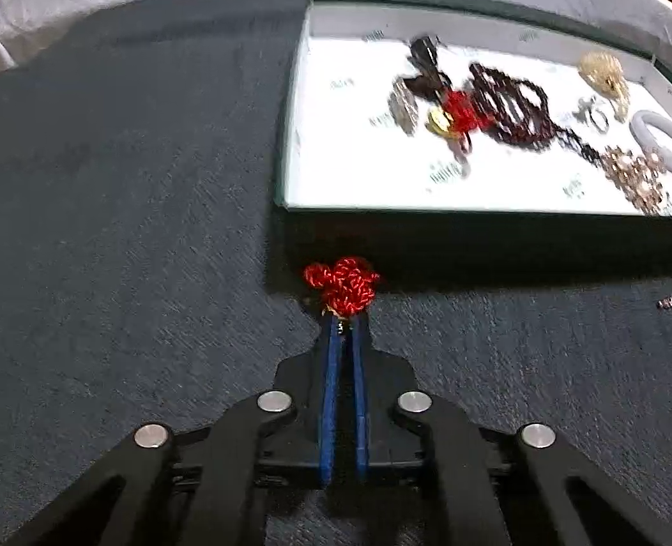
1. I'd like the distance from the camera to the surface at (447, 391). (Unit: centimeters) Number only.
12.4
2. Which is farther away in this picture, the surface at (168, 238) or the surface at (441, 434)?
surface at (168, 238)
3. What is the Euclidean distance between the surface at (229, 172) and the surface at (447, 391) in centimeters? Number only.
13.4
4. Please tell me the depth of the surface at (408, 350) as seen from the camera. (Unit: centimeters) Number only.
13.3
